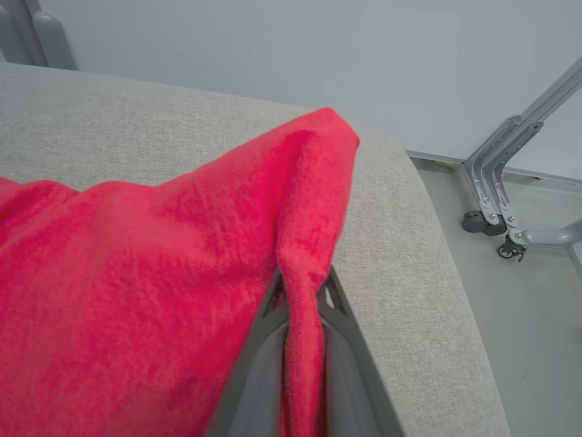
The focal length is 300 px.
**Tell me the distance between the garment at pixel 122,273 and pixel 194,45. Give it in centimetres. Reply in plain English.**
The straight-line distance between the garment at pixel 122,273 and pixel 194,45 is 51.2 centimetres.

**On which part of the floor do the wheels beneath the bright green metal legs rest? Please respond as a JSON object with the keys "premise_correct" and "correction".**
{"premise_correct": false, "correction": "The metal legs are grey, not bright green; their wheels rest on the floor to the right of the table."}

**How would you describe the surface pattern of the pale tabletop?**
Fine grey speckled texture

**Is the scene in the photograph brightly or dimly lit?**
The scene is brightly and fairly evenly lit.

